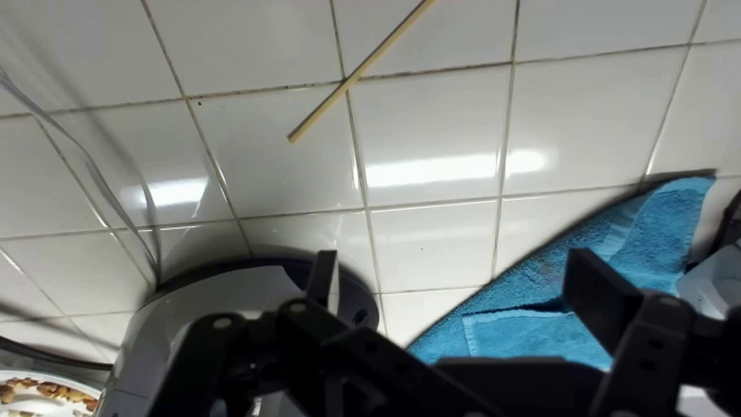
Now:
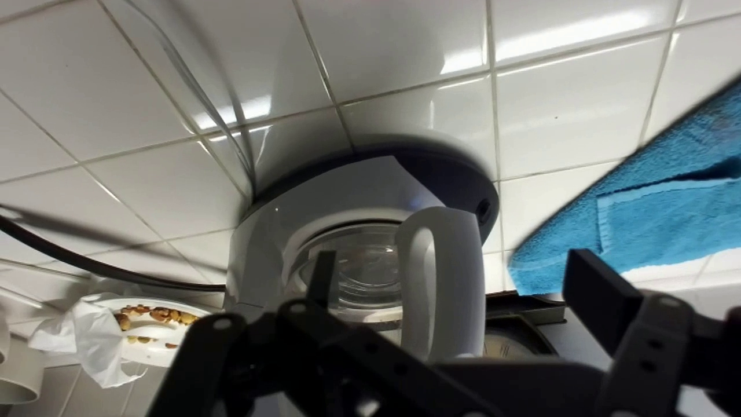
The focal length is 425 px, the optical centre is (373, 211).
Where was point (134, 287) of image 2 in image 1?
[25, 359]
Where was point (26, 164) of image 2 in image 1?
out of view
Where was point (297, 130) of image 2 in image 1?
[202, 234]
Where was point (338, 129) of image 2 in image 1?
[239, 238]
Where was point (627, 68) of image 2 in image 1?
[471, 219]
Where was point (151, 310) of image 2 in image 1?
[39, 384]
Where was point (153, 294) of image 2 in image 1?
[44, 368]
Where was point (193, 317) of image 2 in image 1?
[83, 394]
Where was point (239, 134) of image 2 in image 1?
[150, 232]
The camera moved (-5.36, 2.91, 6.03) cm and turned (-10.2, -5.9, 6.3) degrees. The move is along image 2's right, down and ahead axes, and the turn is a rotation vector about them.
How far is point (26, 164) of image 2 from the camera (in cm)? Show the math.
Same point in image 1: out of view, so can't triangulate
Depth ≈ 34.6 cm
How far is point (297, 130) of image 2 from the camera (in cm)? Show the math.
Same point in image 1: (202, 234)
Lens distortion: small
Without the rotation = (202, 234) rotated by (10.2, 5.9, -6.3) degrees = (250, 174)
Shift in x = 250 − 297 = -47 px
Pixels from centre = 250 − 373 = -123 px
Depth = (focal length × move right − pixels from centre × move ahead) / shift = (425 × (-5.36) − (-123) × 6.03) / (-47) = (-2278 − (-741.69)) / (-47) = -1536.31 / (-47) = 32.7 cm
